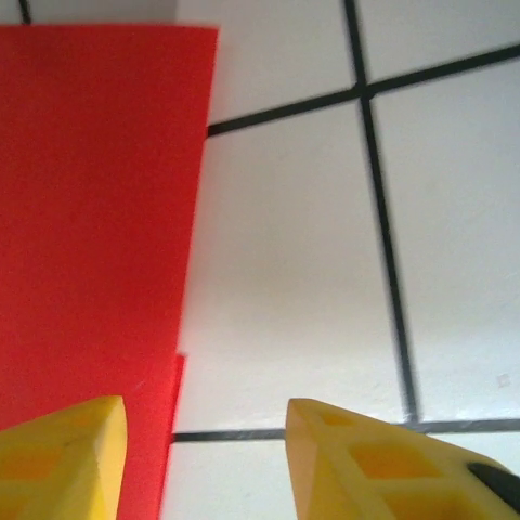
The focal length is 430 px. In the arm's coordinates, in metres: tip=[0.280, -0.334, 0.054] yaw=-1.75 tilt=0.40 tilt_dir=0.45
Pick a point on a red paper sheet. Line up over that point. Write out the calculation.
Red paper sheet: pixel (82, 119)
Going straight down, the gripper lands at: (238, 346)
Error right in the image ≈ -0.053 m
Error up in the image ≈ 0.075 m
Image right, in the arm's axes = (cos(yaw), sin(yaw)) = (cos(-1.75), sin(-1.75)) = (-0.178, -0.984)
Image up, in the arm's axes = (-sin(yaw), cos(yaw)) = (0.984, -0.178)
Move = error right · image right + error up · image up = -0.053 · (-0.178, -0.984) + 0.075 · (0.984, -0.178) = (0.083, 0.039) m
New position = tip + move = (0.280, -0.334) + (0.083, 0.039) = (0.363, -0.295) m
Distance to move = √(0.083² + 0.039²) = 0.092 m
Lined up to begin with (within 0.02 m)? 0.092 ≥ 0.02, so no
